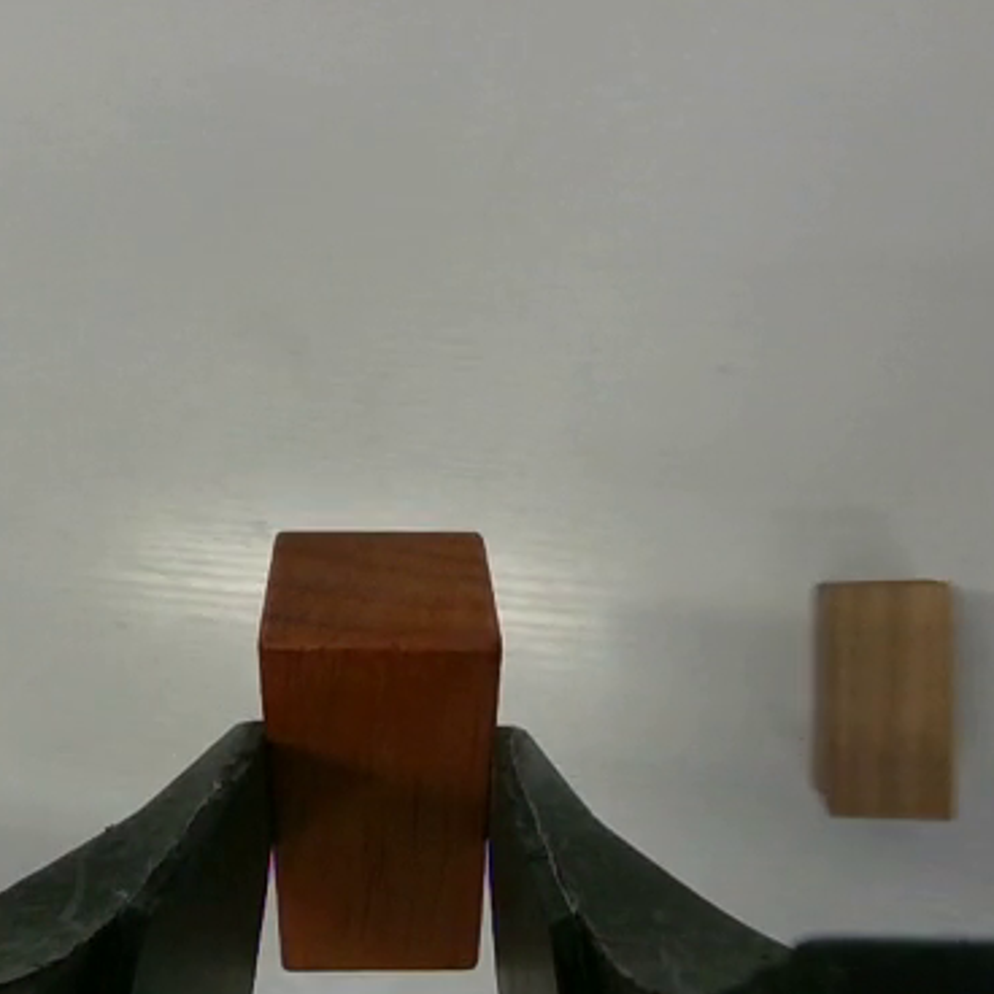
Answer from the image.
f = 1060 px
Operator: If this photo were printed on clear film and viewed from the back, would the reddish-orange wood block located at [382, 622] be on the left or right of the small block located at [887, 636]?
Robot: Right.
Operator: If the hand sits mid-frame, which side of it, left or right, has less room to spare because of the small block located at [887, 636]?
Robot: Right.
